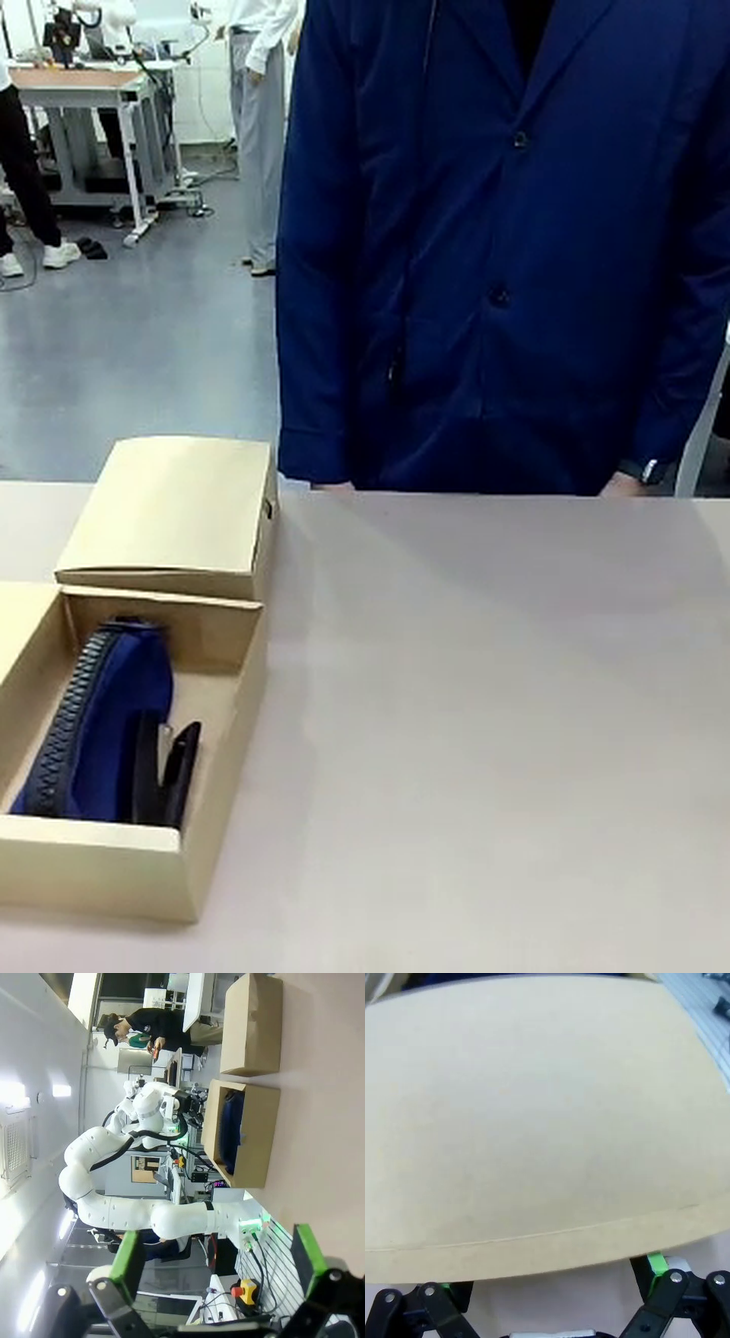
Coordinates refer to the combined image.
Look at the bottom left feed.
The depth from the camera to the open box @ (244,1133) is 2.0 feet.
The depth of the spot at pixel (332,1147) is 1.3 feet.
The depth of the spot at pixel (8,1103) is 8.1 feet.
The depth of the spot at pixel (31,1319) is 8.3 feet.
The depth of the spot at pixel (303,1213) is 1.5 feet.
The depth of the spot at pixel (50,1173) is 12.6 feet.
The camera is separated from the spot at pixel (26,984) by 7.7 feet.
